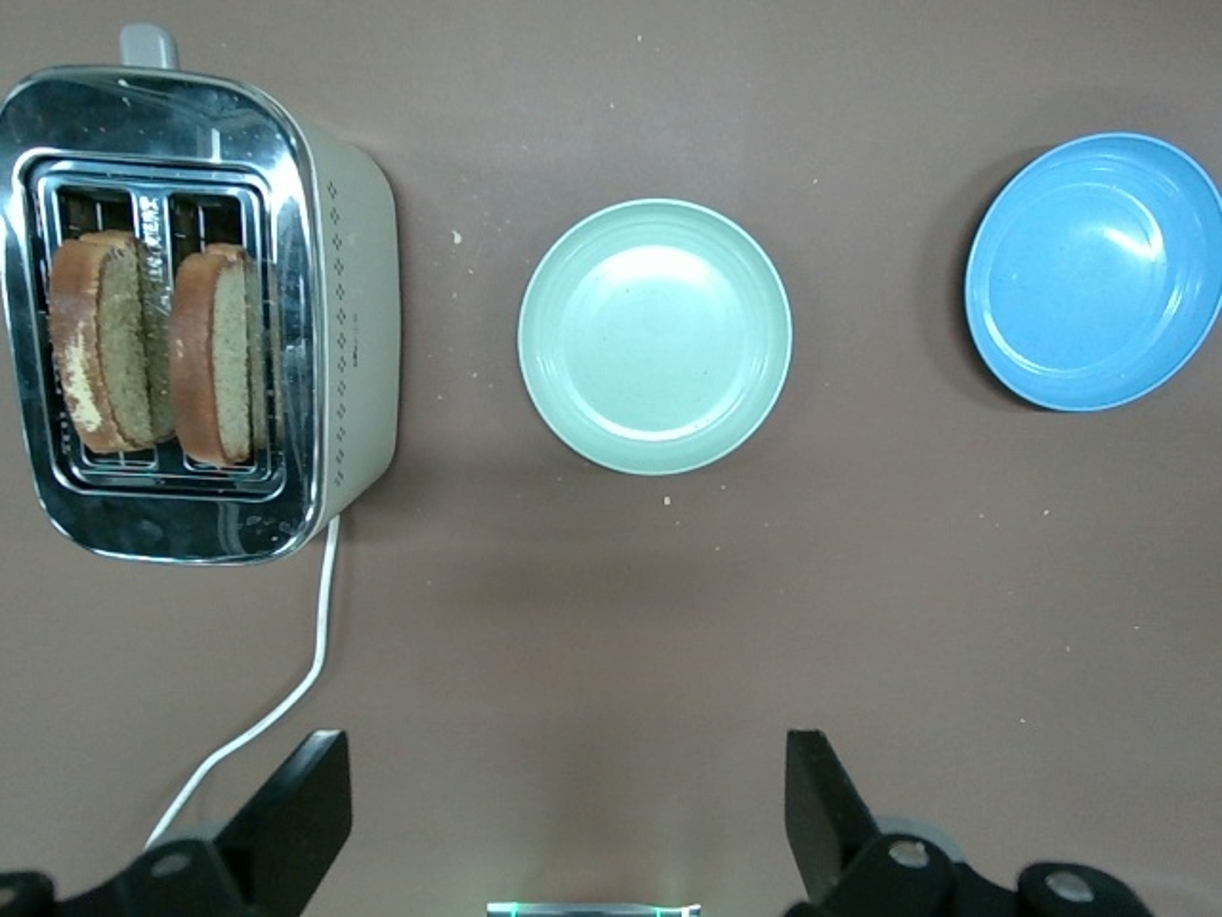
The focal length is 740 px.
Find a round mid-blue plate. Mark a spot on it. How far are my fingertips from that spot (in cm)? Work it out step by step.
Where the fingertips would meet: at (570, 746), depth ≈ 16.4 cm
Round mid-blue plate: at (1095, 270), depth ≈ 55.0 cm
Forward = object depth - fingertip depth = 55.0 - 16.4 = 38.6 cm
Right of the fingertips ≈ 36.9 cm
Down from the fingertips ≈ -20.9 cm
Straight-line distance = sqrt(forward^2 + right^2 + down^2) = sqrt(38.6^2 + 36.9^2 + (-20.9)^2) = 57.3 cm
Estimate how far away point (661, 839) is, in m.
0.66
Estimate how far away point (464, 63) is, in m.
0.51
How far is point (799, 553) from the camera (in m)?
0.60
